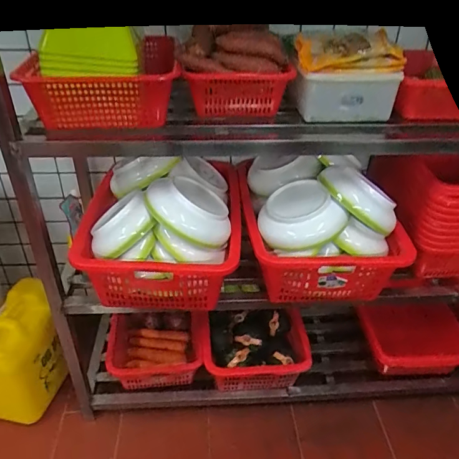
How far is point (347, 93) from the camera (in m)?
0.909
